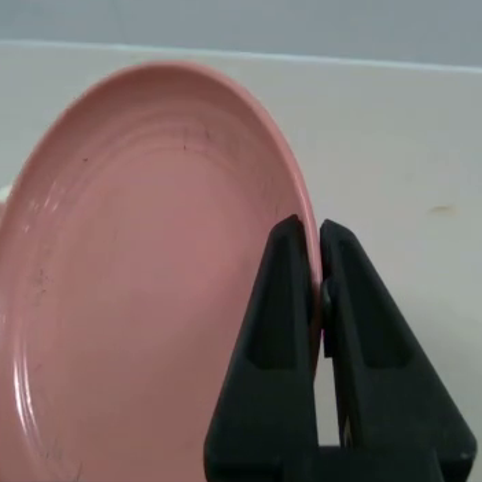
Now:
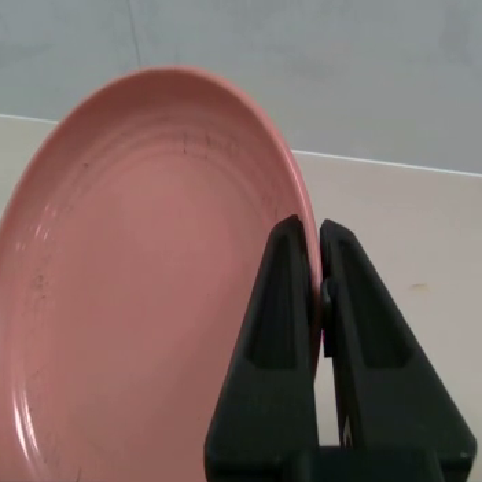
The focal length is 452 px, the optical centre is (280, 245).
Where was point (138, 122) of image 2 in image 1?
moved
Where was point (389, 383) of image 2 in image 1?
on the gripper
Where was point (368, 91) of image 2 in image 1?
out of view
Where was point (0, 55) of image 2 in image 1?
out of view
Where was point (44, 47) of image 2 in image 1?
out of view
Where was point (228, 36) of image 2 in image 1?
out of view
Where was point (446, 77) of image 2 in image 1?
out of view
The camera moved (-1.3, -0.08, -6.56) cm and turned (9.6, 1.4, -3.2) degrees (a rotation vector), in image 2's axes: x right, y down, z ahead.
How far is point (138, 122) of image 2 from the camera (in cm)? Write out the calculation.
Match in image 1: it moved, so can't triangulate
Estimated depth ≈ 16.1 cm
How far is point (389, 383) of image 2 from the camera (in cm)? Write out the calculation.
Match in image 1: it moves with the camera, so can't triangulate
Estimated depth ≈ 7.4 cm
